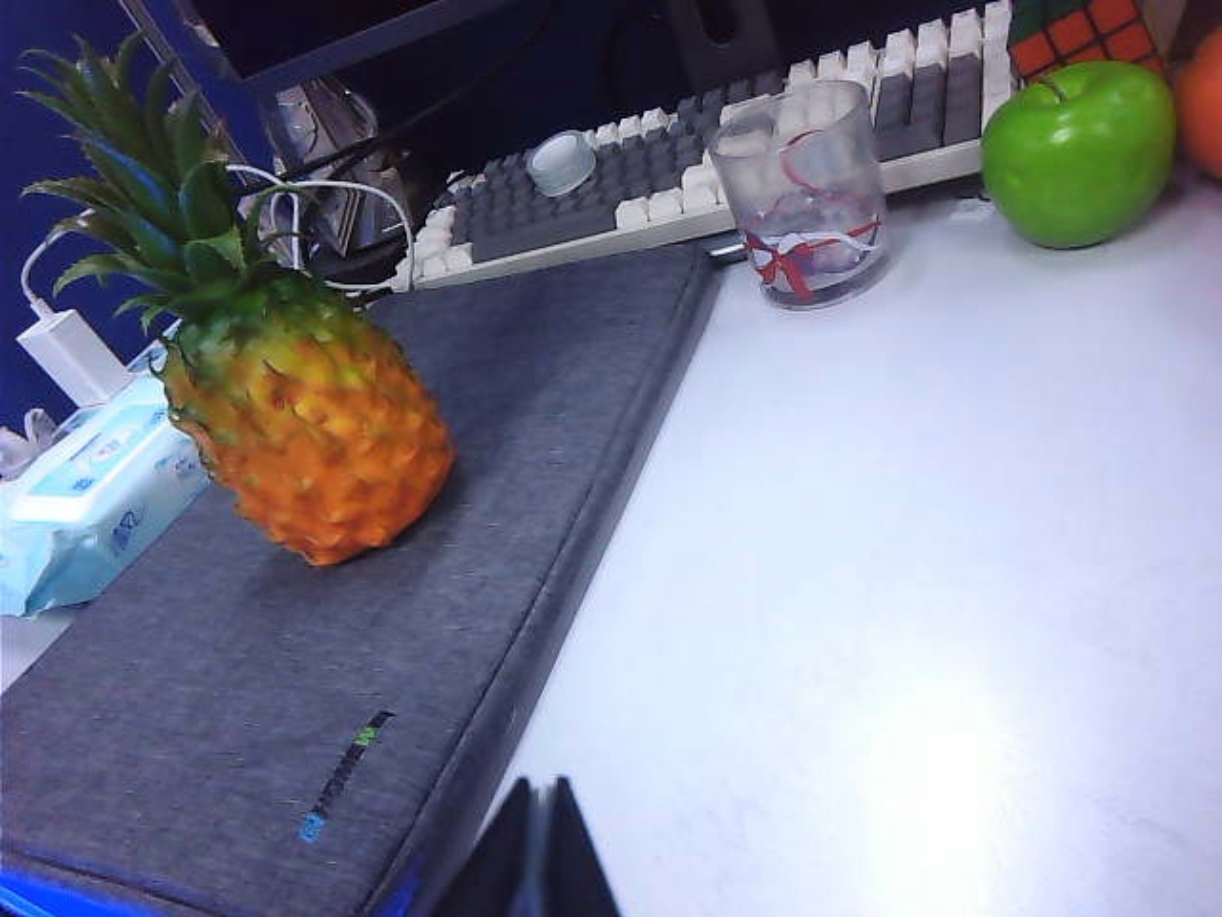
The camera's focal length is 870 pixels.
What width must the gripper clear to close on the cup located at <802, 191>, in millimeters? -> 72 mm.
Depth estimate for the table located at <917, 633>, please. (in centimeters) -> 29 cm.
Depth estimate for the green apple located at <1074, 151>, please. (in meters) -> 0.37 m.
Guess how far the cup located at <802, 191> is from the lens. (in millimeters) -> 417 mm.
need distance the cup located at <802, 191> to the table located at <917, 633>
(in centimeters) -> 23 cm.
